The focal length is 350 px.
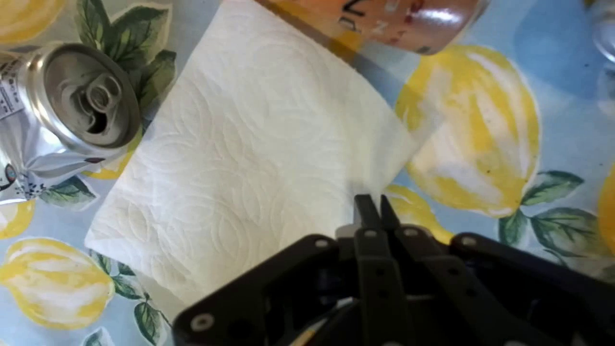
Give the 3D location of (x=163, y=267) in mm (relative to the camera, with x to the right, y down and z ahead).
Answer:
(-86, 54, 207)

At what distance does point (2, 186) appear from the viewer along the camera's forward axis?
0.655 feet

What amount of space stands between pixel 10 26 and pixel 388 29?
22.4 cm

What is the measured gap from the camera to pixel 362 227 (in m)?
0.131

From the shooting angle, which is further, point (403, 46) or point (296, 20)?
point (296, 20)

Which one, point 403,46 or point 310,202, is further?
point 310,202

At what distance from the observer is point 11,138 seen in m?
0.177

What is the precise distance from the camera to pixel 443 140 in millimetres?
180

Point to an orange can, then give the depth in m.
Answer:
(423, 21), 0.124 m

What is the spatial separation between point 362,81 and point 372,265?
0.331 feet

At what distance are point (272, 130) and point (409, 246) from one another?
0.100 m

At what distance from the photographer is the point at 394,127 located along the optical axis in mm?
171

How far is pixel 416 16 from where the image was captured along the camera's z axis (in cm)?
12.3

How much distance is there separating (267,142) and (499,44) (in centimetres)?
12.2

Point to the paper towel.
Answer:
(259,144)

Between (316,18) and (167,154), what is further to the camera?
(167,154)

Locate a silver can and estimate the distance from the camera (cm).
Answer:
(72,105), 16.7 cm

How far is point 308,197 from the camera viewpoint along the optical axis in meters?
0.190

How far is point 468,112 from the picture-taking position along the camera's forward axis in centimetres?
17.4

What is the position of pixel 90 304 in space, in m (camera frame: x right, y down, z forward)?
(-0.154, 0.091, 0.248)
